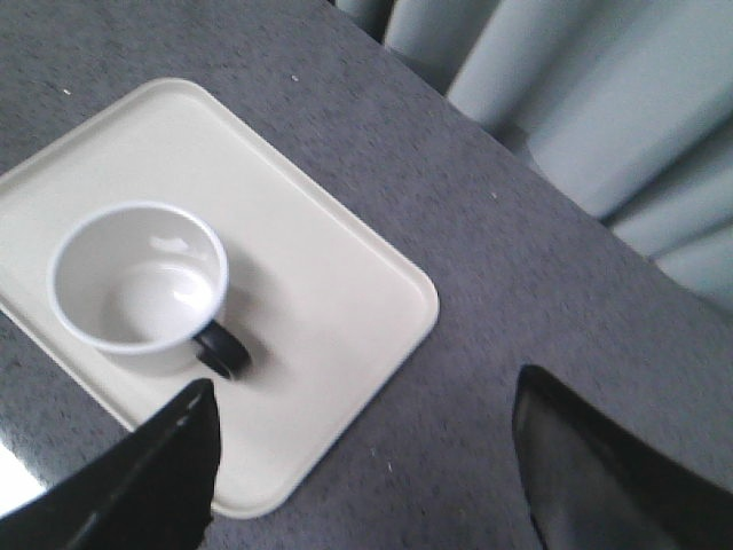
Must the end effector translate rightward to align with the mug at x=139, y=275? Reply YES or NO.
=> NO
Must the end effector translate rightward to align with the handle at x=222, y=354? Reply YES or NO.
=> NO
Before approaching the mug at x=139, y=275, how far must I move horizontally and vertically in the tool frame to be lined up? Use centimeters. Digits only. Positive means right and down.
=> [-16.4, 7.9]
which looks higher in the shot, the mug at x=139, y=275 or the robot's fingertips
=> the mug at x=139, y=275
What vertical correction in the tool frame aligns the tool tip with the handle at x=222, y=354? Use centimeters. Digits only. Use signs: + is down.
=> 9.5
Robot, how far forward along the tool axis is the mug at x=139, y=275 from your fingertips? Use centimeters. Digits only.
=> 27.3
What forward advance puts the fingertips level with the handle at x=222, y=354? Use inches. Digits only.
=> 7.5
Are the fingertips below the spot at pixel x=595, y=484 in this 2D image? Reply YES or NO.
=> NO
